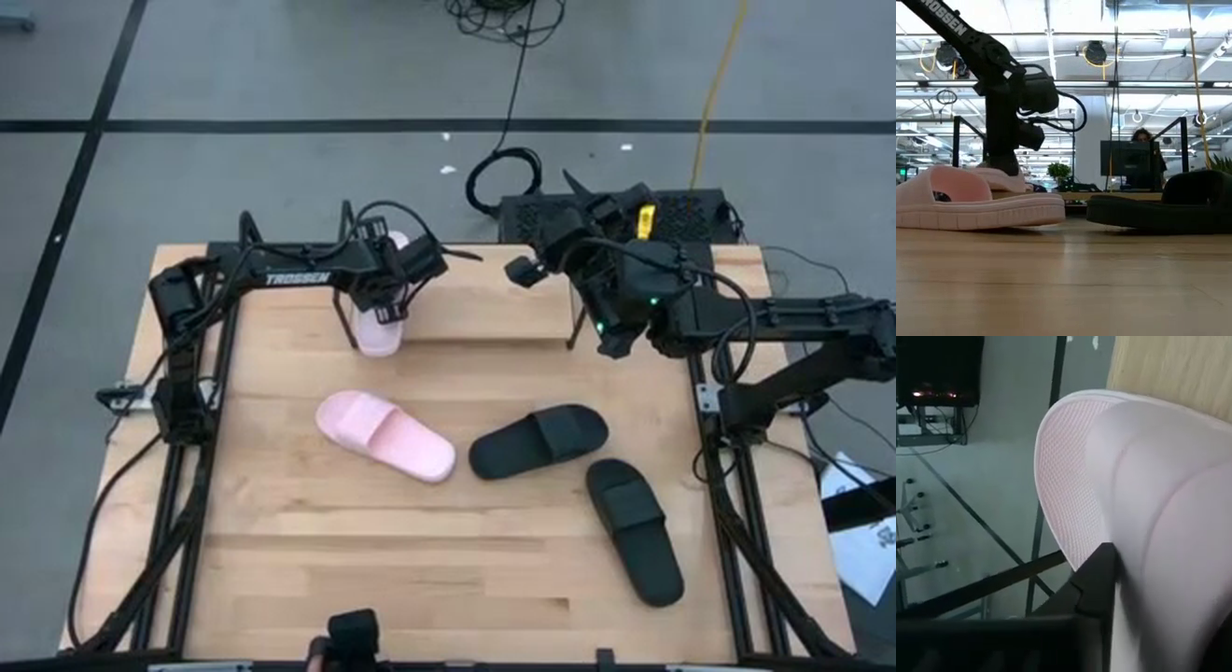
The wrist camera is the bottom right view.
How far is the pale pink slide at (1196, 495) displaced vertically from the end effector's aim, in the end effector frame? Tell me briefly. That's 29 millimeters up, gripper frame.
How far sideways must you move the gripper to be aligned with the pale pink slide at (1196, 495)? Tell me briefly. 15 millimeters to the right, roughly.
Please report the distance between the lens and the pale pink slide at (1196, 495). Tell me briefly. Estimated at 85 millimeters.
